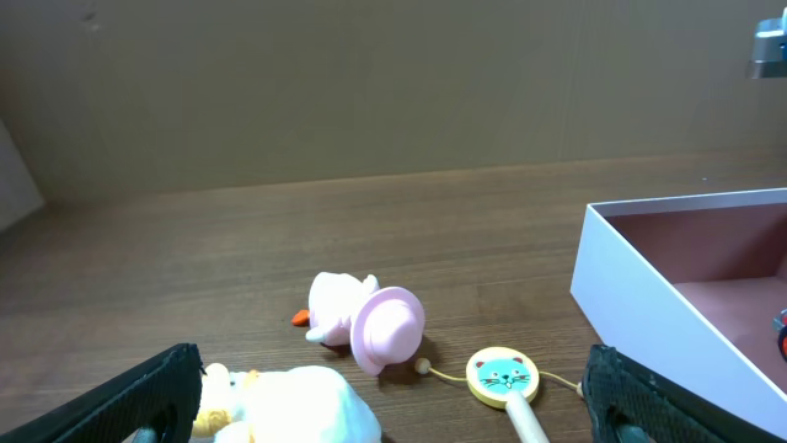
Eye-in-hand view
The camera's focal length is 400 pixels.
**Question:** Is the duck near (338, 307) rightward of where the gripper currently is?
(A) Yes (B) No
**Answer:** (B)

**Question:** how far ahead of the gripper tips is the duck near (338, 307) along its axis
(A) 7.1in (B) 5.1in
**Answer:** (A)

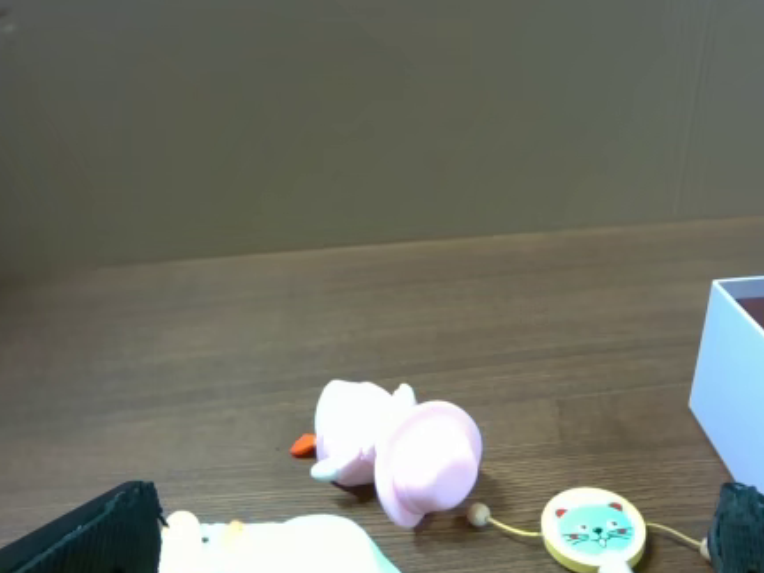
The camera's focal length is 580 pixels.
**Question:** how far ahead of the gripper tips is the duck near (430, 460) along its axis
(A) 14.1in (B) 3.6in (C) 9.0in (D) 5.7in
**Answer:** (D)

